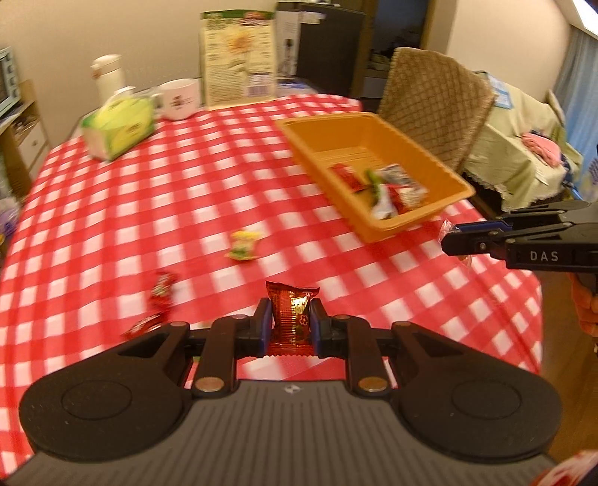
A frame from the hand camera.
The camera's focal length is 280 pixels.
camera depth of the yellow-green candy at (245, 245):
32 centimetres
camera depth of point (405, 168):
46 centimetres
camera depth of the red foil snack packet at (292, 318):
14 centimetres
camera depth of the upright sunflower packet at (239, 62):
59 centimetres
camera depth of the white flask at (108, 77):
45 centimetres
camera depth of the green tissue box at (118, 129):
43 centimetres
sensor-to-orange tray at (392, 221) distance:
29 centimetres
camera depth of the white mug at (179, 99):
53 centimetres
